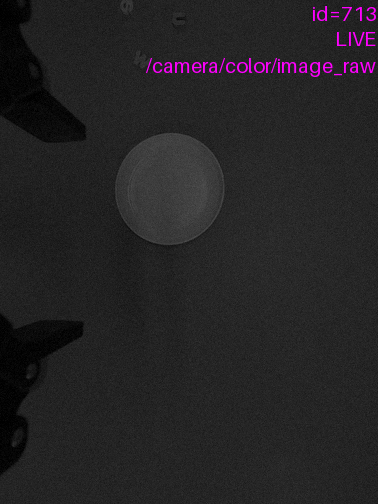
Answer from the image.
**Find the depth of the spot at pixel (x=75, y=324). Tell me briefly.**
Estimated at 0.139 m.

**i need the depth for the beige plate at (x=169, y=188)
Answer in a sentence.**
The beige plate at (x=169, y=188) sits about 0.561 m away.

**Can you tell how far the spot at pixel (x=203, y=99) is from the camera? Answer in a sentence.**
It's 0.556 m away.

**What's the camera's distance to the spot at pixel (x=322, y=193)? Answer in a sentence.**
The camera is 0.532 m from the spot at pixel (x=322, y=193).

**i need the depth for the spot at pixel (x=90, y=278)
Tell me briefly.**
Roughly 0.583 m from the viewpoint.

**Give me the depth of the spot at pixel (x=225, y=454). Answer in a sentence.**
It's about 0.556 m away.

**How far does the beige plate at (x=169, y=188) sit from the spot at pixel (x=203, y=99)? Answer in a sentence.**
That's roughly 0.175 m.

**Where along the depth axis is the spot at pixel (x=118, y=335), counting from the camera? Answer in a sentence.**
I'd say 0.577 m.

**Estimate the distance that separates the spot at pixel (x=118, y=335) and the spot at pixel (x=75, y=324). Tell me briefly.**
Around 0.462 m.

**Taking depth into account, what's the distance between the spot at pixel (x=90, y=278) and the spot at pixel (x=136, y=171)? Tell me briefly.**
approx 0.221 m

